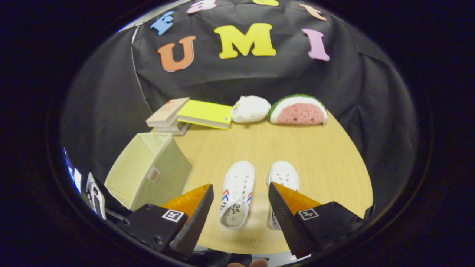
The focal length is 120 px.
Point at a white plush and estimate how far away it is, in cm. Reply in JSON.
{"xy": [250, 108], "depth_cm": 51.8}
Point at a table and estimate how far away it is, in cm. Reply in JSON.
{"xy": [315, 155], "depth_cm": 35.5}
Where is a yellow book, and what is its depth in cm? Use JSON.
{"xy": [205, 114], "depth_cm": 53.9}
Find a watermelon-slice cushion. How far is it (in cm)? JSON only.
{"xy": [298, 110], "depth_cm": 46.0}
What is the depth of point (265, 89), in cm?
69.1
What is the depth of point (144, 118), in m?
0.81
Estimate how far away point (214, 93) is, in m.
0.75
